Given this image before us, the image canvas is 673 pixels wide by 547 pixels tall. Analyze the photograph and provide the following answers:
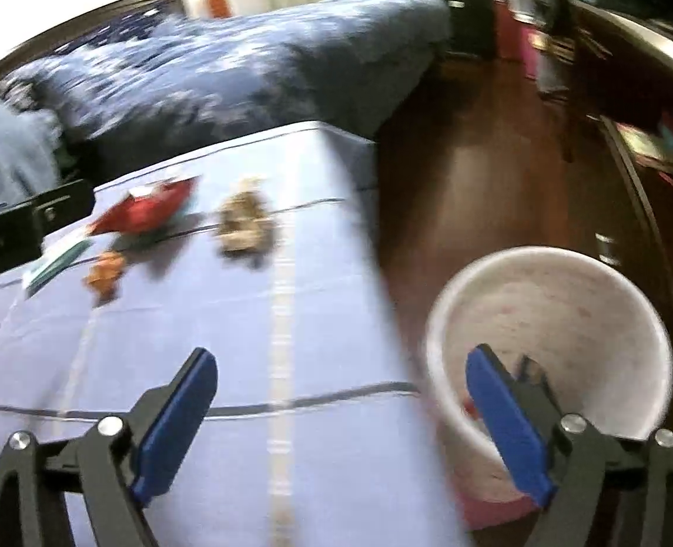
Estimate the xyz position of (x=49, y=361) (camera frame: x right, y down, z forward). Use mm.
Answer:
(-228, 73, 213)

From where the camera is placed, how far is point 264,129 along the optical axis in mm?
543

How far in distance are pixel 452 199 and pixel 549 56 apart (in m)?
1.195

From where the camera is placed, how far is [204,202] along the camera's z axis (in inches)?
12.82

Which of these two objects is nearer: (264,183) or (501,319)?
(264,183)

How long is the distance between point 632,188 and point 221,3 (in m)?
3.327

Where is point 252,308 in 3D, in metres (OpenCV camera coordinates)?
(-0.052, 0.022, 0.220)

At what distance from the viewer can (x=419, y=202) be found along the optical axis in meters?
1.128

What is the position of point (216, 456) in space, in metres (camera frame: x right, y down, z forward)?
(-0.059, 0.091, 0.155)

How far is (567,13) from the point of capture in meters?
0.989

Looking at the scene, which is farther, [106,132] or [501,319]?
[106,132]

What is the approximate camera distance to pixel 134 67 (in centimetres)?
76.3

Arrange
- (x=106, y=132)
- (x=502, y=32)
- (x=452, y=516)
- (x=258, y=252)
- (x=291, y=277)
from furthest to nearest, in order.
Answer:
(x=502, y=32) > (x=106, y=132) > (x=258, y=252) > (x=291, y=277) > (x=452, y=516)

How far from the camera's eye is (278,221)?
0.280 m

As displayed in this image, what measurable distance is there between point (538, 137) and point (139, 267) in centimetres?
158.3

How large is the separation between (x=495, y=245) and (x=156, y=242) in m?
0.881

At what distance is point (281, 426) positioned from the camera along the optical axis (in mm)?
163

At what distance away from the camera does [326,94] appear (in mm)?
696

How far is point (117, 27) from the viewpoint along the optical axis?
1.584 metres

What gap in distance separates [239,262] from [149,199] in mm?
92

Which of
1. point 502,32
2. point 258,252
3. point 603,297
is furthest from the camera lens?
point 502,32

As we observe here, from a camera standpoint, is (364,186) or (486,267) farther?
(364,186)

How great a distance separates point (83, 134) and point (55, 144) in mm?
110
